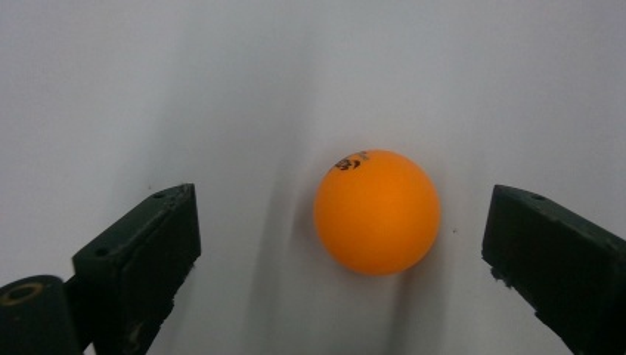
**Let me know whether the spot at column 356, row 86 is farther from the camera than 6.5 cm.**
yes

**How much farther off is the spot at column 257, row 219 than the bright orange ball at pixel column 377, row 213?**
approx. 4.2 cm

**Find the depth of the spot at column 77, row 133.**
approx. 15.1 cm

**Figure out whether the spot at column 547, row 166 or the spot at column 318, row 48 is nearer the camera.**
the spot at column 547, row 166

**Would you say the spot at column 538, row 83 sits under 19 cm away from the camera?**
yes

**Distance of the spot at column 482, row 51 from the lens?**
approx. 13.4 cm

